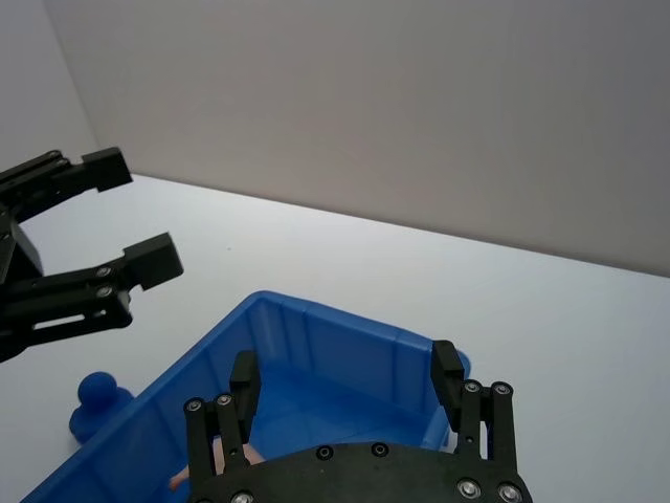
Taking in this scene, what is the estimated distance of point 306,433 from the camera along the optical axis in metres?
0.305

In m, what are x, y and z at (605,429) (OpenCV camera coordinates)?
(0.197, 0.128, 0.295)

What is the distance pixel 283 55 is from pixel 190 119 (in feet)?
0.703

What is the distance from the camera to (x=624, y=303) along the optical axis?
396 mm

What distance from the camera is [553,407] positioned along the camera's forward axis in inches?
12.33

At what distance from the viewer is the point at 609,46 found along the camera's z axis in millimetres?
359

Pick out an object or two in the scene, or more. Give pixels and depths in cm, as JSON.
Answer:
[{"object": "blue box", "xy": [314, 346], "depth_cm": 33.1}]

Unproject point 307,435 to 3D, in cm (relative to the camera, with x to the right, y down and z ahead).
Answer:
(-1.9, 13.6, 30.4)

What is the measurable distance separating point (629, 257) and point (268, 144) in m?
0.472

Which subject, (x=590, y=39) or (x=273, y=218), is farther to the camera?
(x=273, y=218)

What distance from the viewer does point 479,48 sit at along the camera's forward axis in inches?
16.13

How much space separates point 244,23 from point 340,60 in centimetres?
14.0

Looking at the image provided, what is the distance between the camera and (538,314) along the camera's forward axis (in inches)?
15.51

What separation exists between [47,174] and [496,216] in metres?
0.442

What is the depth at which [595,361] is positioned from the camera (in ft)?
1.131

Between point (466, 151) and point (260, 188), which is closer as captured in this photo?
point (466, 151)

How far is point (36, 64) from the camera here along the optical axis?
67.4 cm
